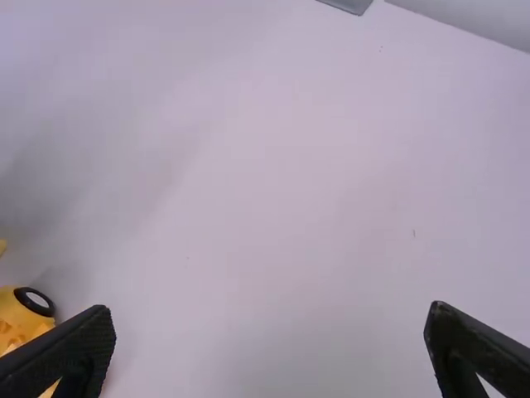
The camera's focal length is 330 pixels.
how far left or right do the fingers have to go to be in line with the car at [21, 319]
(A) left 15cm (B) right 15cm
A
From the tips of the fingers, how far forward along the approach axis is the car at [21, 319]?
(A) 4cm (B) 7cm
B
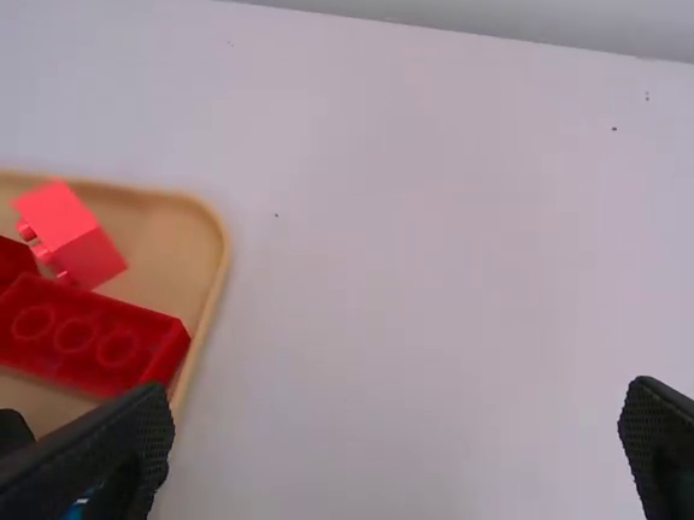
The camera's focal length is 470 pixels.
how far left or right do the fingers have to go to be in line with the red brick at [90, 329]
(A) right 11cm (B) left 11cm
B
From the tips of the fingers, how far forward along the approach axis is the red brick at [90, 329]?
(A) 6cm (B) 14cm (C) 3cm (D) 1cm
A
